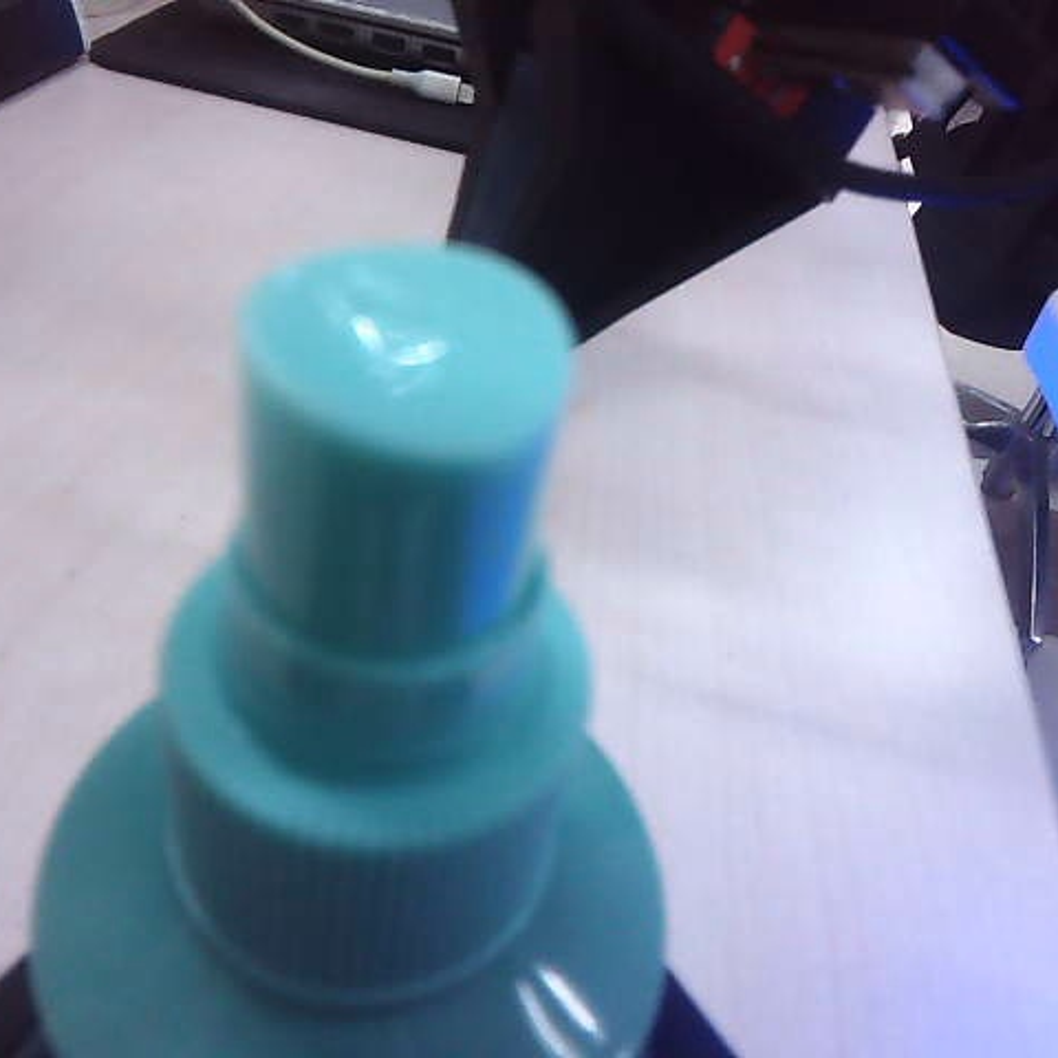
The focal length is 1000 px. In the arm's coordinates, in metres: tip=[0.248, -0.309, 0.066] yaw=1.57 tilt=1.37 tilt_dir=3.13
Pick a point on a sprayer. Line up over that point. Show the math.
Sprayer: at (395, 508)
Spot straight below the gripper: (348, 932)
Offset right in the picture: about 0.003 m
Offset up in the picture: about -0.003 m
Picture right, in the arm's axes = (cos(yaw), sin(yaw)) = (cos(1.57), sin(1.57)) = (0.001, 1.000)
Picture up, in the arm's axes = (-sin(yaw), cos(yaw)) = (-1.000, 0.001)
Move = offset right * picture right + offset up * picture up = 0.003 * (0.001, 1.000) + (-0.003) * (-1.000, 0.001) = (0.003, 0.003) m
Target = tip + move = (0.248, -0.309) + (0.003, 0.003) = (0.251, -0.306) m
Length of the move = sqrt(0.003^2 + 0.003^2) = 0.004 m
Lined up before the move (within 0.02 m)? 0.004 < 0.02, so yes
